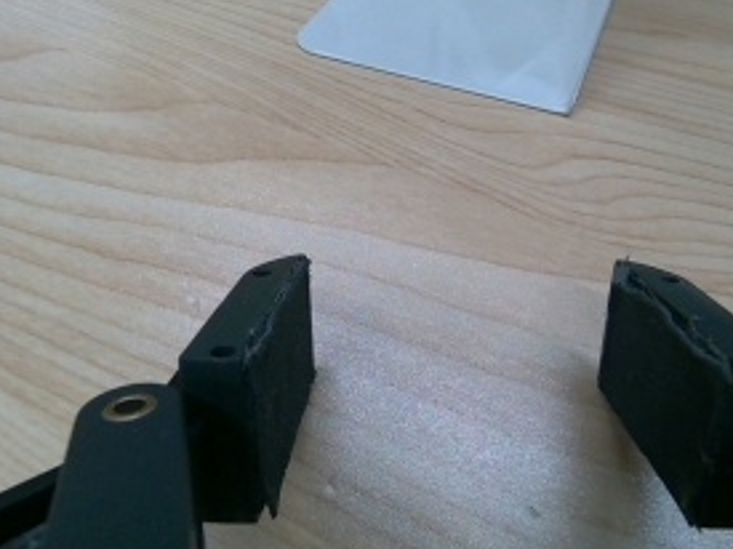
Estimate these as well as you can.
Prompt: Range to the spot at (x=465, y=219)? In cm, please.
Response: 12.9cm

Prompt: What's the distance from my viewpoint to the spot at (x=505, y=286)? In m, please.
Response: 0.118m

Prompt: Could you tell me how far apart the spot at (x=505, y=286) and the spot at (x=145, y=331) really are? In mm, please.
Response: 72mm

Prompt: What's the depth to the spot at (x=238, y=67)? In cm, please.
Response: 16.8cm

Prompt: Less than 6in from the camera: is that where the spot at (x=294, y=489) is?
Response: yes

